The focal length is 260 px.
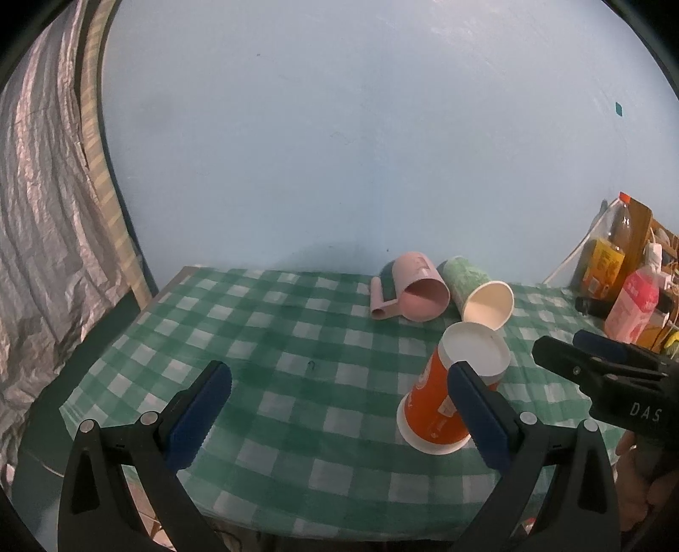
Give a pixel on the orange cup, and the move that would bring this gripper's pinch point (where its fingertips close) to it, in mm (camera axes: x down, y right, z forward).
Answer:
[429, 408], offset (56, 65, 30)

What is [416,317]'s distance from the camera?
339mm

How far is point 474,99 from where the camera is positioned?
27.9cm

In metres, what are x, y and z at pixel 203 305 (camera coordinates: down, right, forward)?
(0.038, -0.202, 0.350)

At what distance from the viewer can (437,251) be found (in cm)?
41.9

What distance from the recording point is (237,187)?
1.283 ft

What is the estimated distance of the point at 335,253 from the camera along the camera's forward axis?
0.438 meters

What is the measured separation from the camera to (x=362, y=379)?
0.259m

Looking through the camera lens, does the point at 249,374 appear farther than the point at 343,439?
Yes

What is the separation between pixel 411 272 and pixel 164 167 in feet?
1.543

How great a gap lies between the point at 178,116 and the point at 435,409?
1.769 ft

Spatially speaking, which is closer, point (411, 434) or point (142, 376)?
point (411, 434)

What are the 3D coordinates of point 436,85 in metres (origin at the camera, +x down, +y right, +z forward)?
(-0.283, 0.143, 0.279)

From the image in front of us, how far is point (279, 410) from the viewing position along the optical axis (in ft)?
0.730

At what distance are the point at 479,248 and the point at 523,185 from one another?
143mm

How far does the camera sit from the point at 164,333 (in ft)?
0.959

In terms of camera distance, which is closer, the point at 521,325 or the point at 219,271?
the point at 521,325

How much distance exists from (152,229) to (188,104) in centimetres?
27.1
